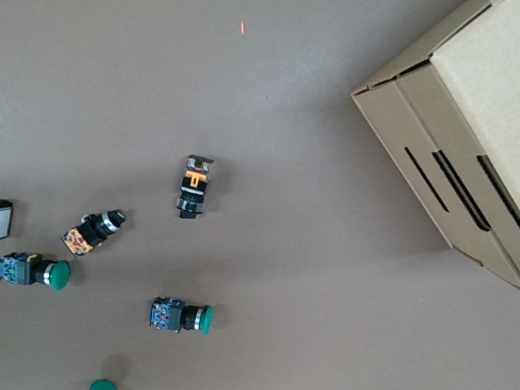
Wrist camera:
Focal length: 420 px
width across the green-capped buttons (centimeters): 3.9
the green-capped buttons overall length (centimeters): 8.0
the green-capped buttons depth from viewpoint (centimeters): 54.8
